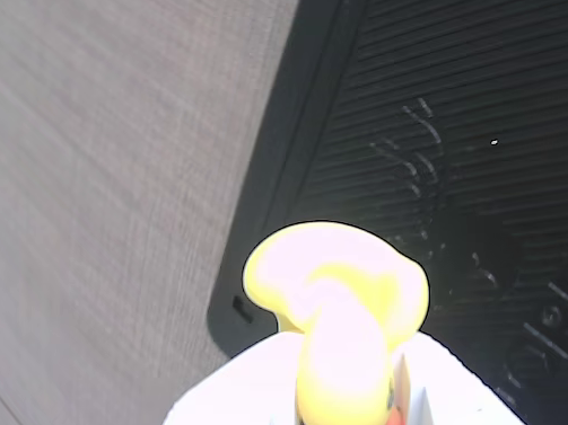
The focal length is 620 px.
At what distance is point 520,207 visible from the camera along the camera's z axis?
12.8 cm

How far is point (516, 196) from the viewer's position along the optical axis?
0.128 metres

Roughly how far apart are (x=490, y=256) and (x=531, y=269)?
0.010 meters

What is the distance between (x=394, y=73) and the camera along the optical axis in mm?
137

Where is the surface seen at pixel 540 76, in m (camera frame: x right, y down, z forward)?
(0.052, -0.028, 0.115)

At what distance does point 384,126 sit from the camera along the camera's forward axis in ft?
0.471

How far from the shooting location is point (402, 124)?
0.461 ft

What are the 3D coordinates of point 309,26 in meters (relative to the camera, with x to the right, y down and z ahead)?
(0.006, -0.046, 0.146)

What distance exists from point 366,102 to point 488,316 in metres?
0.059

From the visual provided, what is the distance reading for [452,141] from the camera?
0.438 ft

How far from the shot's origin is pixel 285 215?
173mm

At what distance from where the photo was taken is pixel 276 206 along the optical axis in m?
0.174

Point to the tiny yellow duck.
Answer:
(337, 329)

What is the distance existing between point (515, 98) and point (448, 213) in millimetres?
33
